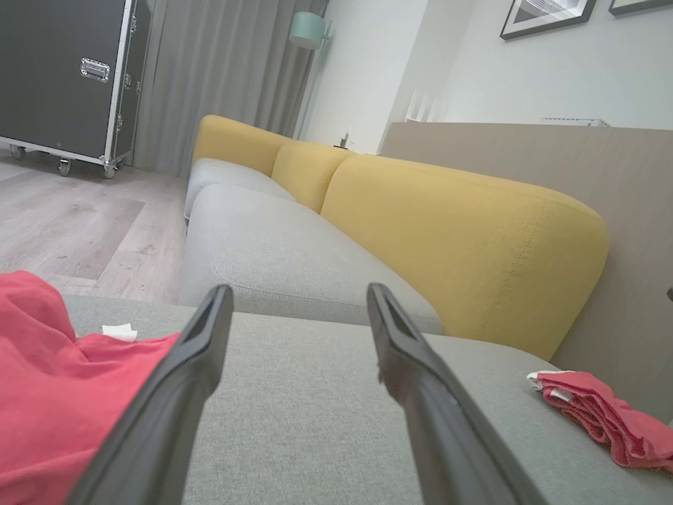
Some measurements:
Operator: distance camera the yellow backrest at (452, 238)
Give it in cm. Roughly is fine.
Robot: About 92 centimeters.
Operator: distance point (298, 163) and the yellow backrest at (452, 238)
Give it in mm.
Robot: About 1423 millimeters.
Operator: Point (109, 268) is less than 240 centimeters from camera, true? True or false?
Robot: True.
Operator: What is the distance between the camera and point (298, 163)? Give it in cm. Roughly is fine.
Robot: About 213 centimeters.
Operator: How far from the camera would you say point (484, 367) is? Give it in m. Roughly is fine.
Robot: About 0.50 meters.
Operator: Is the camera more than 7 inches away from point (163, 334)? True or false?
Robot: True.
